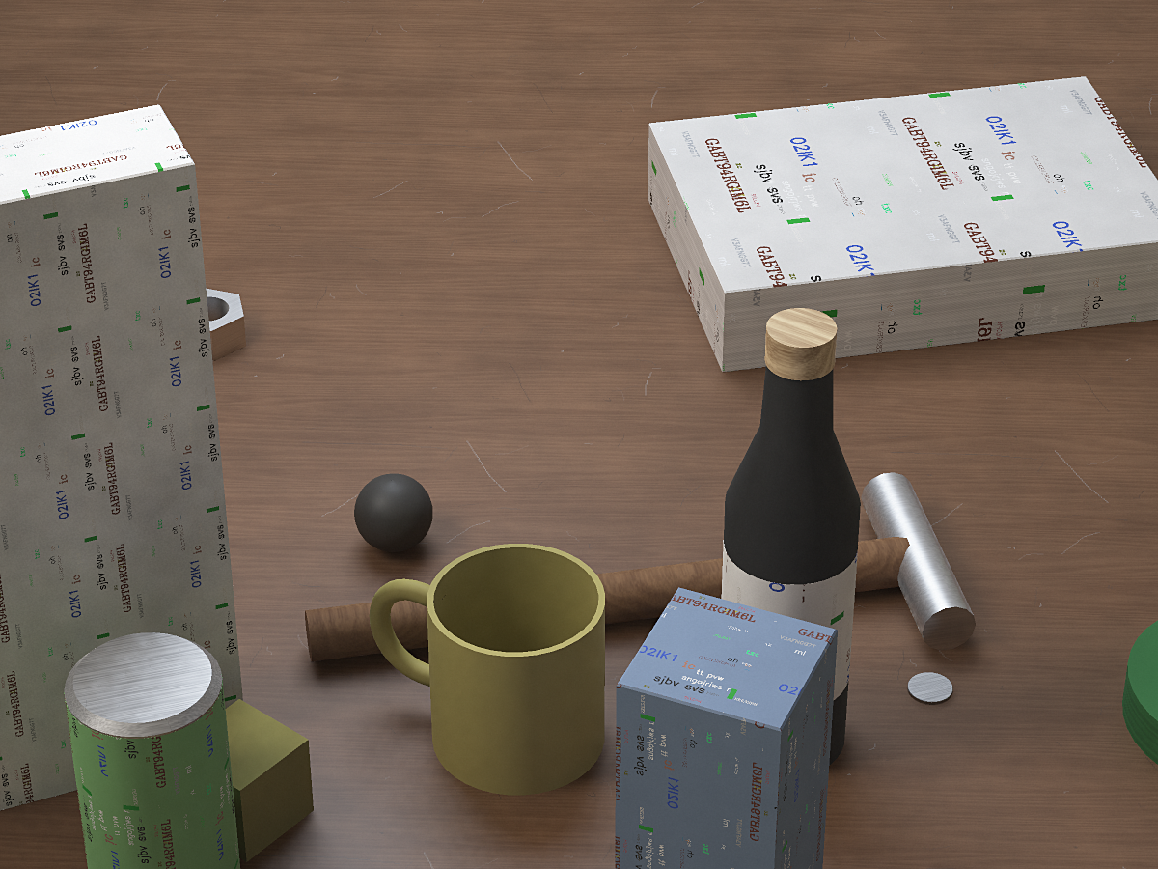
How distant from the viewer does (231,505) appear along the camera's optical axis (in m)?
1.551

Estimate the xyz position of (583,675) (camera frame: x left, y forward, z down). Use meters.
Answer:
(-0.002, 1.350, 0.109)

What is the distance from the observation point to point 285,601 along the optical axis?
1488 mm

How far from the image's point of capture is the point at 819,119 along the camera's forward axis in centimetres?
176.4

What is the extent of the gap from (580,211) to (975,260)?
0.262m

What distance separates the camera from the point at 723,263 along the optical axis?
1.638 meters

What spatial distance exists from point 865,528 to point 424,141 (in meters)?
0.459

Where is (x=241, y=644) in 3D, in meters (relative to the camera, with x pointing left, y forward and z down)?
(0.165, 1.461, 0.102)

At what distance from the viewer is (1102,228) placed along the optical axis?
1.666 meters

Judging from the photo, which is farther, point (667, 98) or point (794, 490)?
point (667, 98)

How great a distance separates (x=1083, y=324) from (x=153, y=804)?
0.663 meters

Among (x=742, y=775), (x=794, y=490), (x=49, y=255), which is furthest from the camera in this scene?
(x=794, y=490)

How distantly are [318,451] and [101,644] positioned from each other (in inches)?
10.96

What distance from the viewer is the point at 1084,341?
1671mm

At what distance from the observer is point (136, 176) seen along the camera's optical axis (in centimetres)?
120.8

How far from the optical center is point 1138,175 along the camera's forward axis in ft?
5.617

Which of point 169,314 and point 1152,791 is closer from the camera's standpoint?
point 169,314
